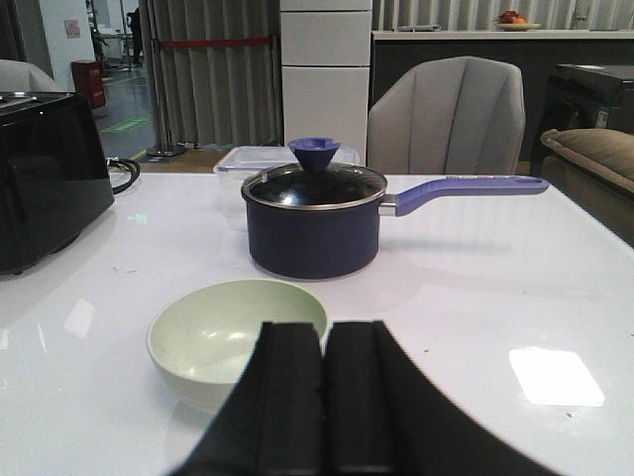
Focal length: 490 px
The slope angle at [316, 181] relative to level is 9°.
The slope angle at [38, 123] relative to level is 86°.
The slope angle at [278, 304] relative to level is 72°.
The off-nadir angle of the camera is 66°.
